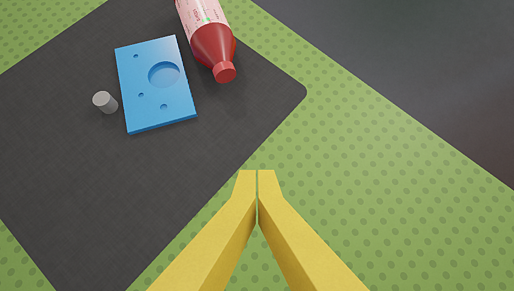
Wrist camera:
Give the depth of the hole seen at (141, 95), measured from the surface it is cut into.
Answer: Approximately 0.3 cm
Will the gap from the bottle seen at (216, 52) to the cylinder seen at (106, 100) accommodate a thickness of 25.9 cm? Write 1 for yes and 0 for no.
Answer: 0
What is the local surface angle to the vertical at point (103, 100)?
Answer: Approximately 89°
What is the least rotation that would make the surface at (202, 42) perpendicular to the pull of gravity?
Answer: Approximately 43°
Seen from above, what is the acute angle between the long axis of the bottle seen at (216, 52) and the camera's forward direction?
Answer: Approximately 21°
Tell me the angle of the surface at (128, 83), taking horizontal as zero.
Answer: Approximately 0°
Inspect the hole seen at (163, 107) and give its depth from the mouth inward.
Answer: Approximately 0.3 cm
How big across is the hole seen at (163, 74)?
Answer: Approximately 4.7 cm
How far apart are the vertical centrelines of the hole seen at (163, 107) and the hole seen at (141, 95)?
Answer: Approximately 3.9 cm
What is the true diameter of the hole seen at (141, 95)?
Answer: Approximately 0.8 cm
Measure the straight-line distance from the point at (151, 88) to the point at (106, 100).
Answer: Approximately 5.9 cm
